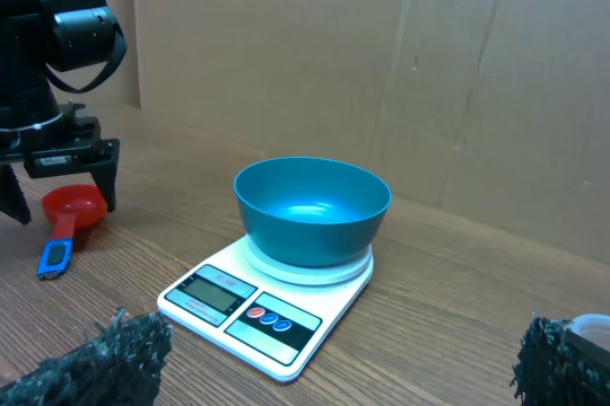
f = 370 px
How far is the blue bowl at (314, 202) from where the fingertips are (cm)?
approximately 38.1 centimeters
How far does the white scale at (264, 306) sit from the gripper fingertips (cm)?
approximately 26.0 centimeters
